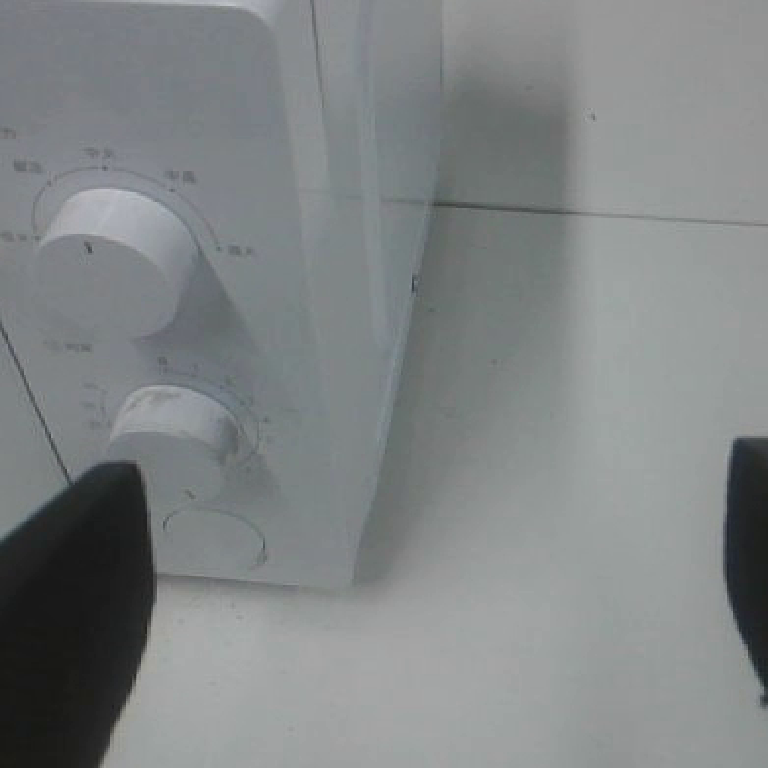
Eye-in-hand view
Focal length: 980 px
the flat round button at (217,537) separation from fingertips = 237 mm
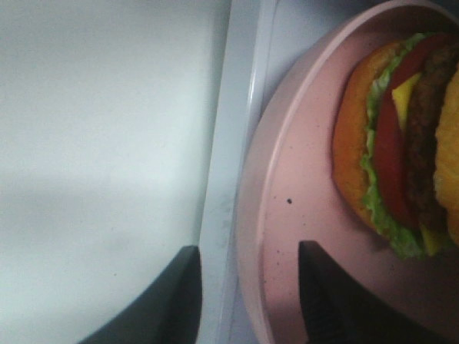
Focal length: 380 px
the burger at (415,147) separation from fingertips = 94 mm
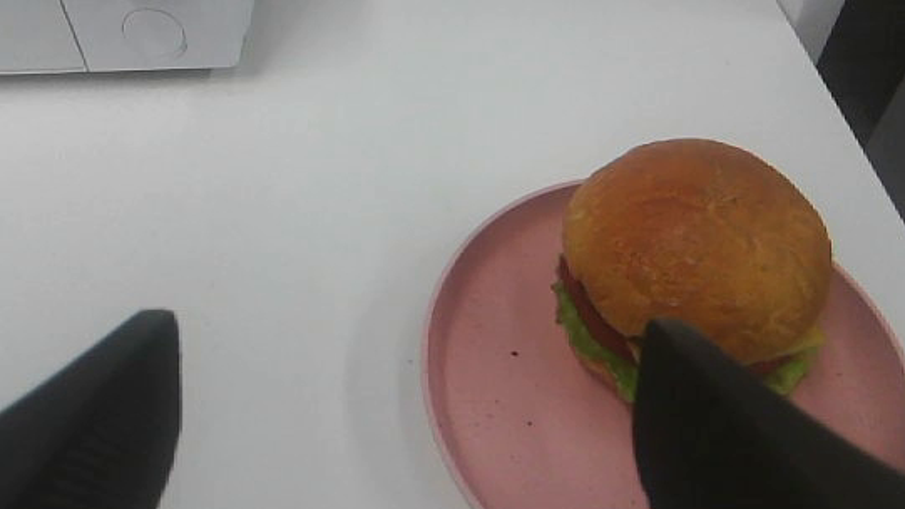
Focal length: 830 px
the pink round plate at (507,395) separation from fingertips = 260 mm
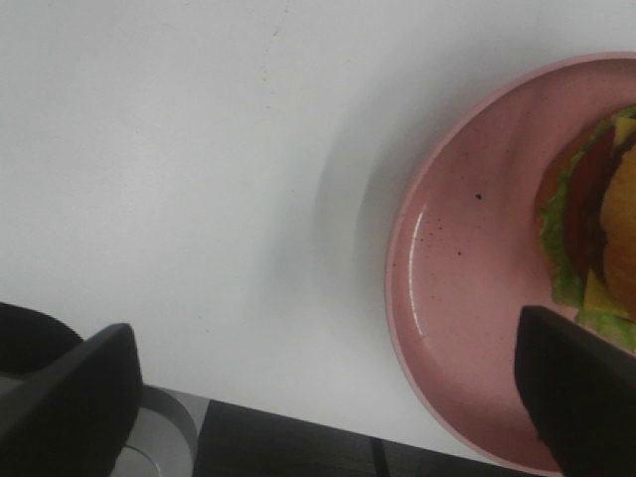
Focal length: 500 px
the round pink plate at (468,298) separation from fingertips = 155 mm
